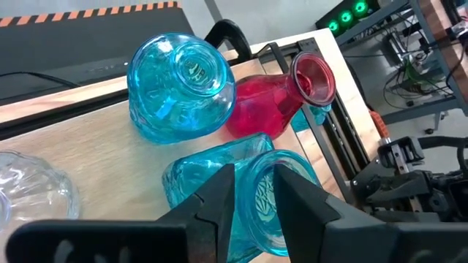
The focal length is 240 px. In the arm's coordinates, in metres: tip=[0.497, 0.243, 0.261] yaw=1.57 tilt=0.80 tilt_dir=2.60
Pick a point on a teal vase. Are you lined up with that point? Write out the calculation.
Teal vase: at (241, 193)
Spot straight below the gripper: (257, 174)
Gap right in the picture ≈ -0.007 m
Gap up in the picture ≈ -0.008 m
Picture right, in the arm's axes = (cos(yaw), sin(yaw)) = (cos(1.57), sin(1.57)) = (0.001, 1.000)
Picture up, in the arm's axes = (-sin(yaw), cos(yaw)) = (-1.000, 0.001)
Move = gap right × picture right + gap up × picture up = -0.007 × (0.001, 1.000) + (-0.008) × (-1.000, 0.001) = (0.008, -0.007) m
Target = tip + move = (0.497, 0.243) + (0.008, -0.007) = (0.505, 0.236) m
Distance to move = √(0.008² + (-0.007)²) = 0.011 m
Lined up (within 0.02 m)? 0.011 < 0.02, so yes
